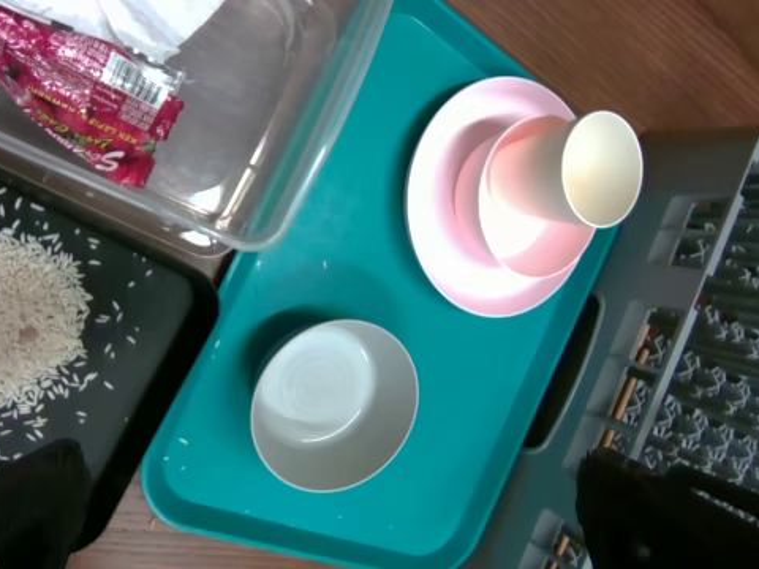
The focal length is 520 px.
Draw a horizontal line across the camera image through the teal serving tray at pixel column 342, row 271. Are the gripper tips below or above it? Below.
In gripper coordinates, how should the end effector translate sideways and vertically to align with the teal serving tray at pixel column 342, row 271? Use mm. 5 millimetres to the right / 85 millimetres down.
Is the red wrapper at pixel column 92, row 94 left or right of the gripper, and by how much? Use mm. 122 millimetres to the left.
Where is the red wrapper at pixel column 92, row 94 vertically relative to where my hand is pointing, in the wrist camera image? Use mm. 46 millimetres up.
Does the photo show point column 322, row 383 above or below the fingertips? Above.
